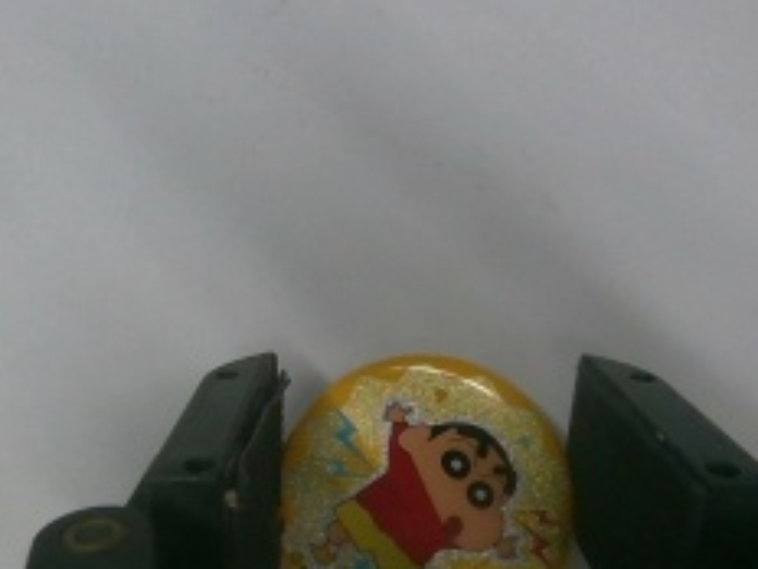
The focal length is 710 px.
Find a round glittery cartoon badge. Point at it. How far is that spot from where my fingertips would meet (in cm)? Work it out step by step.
Where the fingertips would meet: pixel (410, 430), depth ≈ 11.2 cm
Round glittery cartoon badge: pixel (426, 508), depth ≈ 8.6 cm
Forward = object depth - fingertip depth = 8.6 - 11.2 = -2.6 cm
Right of the fingertips ≈ 0.0 cm
Down from the fingertips ≈ 0.8 cm
Distance = √(forward² + right² + down²) = √((-2.6)² + 0.0² + 0.8²) = 2.7 cm
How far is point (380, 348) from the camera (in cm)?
11.7
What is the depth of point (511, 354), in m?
0.12
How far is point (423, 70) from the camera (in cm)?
12.9
